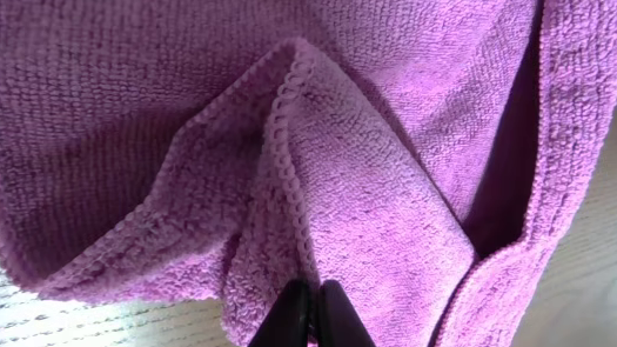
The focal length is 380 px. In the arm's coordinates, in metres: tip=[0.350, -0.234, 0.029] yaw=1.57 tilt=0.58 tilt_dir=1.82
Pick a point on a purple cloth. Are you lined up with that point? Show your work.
Purple cloth: pixel (257, 119)
Spot straight below the gripper: (276, 268)
Offset right in the image ~ 0.002 m
Offset up in the image ~ 0.040 m
Image right, in the arm's axes = (cos(yaw), sin(yaw)) = (cos(1.57), sin(1.57)) = (0.001, 1.000)
Image up, in the arm's axes = (-sin(yaw), cos(yaw)) = (-1.000, 0.001)
Move = offset right * image right + offset up * image up = 0.002 * (0.001, 1.000) + 0.040 * (-1.000, 0.001) = (-0.040, 0.002) m
New position = tip + move = (0.350, -0.234) + (-0.040, 0.002) = (0.310, -0.232) m
Length of the move = sqrt((-0.040)**2 + 0.002**2) = 0.040 m
Lined up (within 0.02 m)? 0.040 >= 0.02, so no
